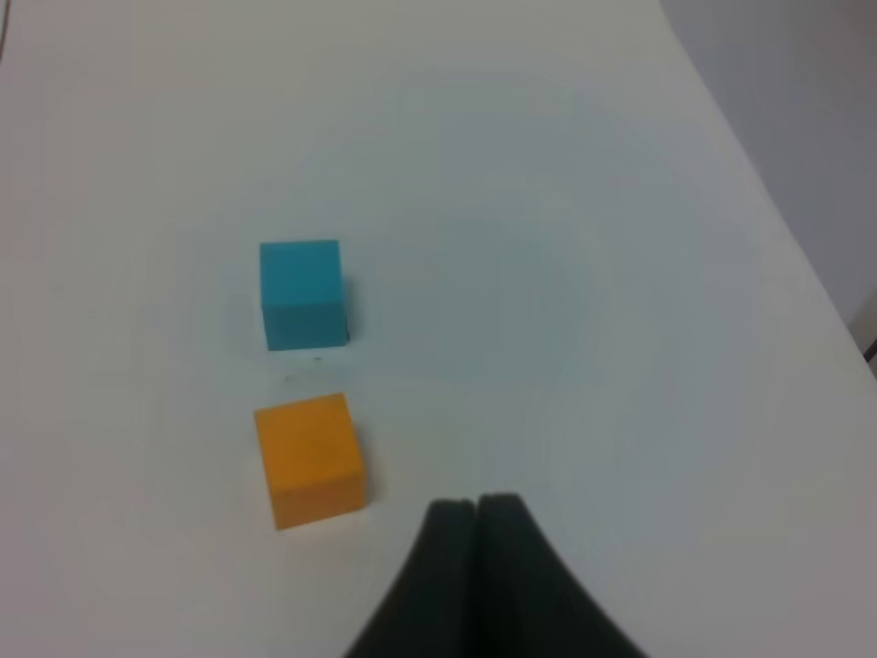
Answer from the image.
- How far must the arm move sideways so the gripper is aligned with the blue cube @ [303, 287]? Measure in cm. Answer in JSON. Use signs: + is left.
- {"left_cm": 6.2}
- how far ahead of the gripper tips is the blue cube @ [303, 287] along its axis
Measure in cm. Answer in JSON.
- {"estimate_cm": 29.4}
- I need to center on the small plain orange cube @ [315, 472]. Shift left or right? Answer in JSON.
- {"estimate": "left"}
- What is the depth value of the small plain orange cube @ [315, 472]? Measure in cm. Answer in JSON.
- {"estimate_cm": 35.2}
